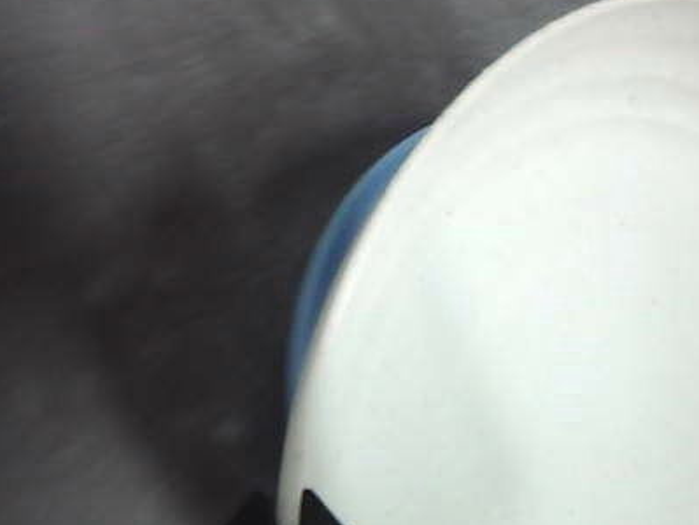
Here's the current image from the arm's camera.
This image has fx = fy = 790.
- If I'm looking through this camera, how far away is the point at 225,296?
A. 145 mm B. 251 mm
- B
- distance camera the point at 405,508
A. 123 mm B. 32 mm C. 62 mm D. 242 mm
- A
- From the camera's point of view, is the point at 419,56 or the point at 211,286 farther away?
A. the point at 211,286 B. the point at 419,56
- B
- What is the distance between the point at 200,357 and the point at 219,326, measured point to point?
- 12 mm
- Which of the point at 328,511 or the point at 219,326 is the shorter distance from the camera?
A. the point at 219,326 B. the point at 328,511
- B
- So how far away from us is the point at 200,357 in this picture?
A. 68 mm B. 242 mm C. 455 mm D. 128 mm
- B
